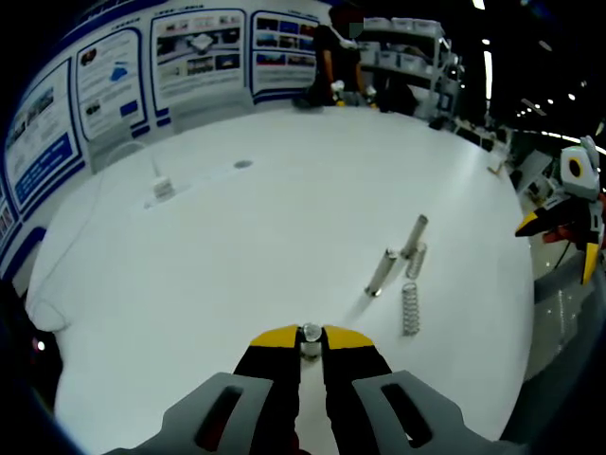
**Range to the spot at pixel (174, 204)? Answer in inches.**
Roughly 11 in.

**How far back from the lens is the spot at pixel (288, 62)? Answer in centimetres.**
Roughly 169 cm.

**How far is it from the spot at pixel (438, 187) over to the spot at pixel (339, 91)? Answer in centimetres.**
Roughly 116 cm.

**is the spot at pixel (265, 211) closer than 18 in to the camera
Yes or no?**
Yes.

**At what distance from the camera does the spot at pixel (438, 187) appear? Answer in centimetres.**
Roughly 36 cm.

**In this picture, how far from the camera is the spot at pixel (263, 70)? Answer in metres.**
Roughly 1.61 m.

